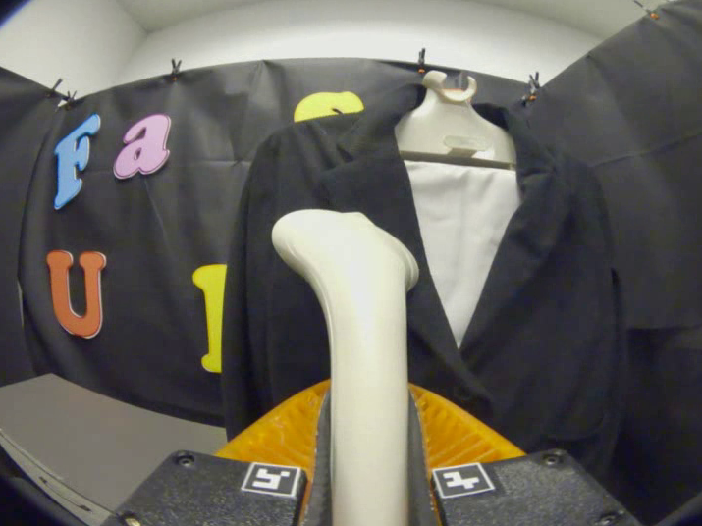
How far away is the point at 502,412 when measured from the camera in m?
0.229

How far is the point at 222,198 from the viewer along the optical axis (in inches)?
28.09

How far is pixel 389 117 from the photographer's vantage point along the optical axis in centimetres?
27.3

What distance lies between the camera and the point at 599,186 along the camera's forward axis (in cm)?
29.9

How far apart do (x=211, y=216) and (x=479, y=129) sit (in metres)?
0.637

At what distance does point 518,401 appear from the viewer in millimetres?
232

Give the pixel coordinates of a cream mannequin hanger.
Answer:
(448, 131)

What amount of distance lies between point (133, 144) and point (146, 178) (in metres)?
0.160

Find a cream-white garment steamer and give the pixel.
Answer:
[362,371]

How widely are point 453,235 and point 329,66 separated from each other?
0.813 meters

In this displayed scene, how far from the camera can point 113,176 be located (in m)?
0.697

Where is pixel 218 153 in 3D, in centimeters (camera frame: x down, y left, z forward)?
(-31.9, 34.7, 71.8)

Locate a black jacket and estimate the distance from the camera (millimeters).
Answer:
[544,292], 247 millimeters

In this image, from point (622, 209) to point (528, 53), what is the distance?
88.4cm

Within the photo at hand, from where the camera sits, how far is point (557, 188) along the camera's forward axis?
0.836 feet

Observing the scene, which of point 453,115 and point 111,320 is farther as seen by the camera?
point 111,320

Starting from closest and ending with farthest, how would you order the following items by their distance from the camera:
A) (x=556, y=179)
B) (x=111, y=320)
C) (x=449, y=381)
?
(x=449, y=381), (x=556, y=179), (x=111, y=320)

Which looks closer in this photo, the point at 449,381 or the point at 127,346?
the point at 449,381

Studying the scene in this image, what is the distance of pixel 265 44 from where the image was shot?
2.488 ft

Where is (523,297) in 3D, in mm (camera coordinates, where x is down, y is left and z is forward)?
(35, -147, 241)
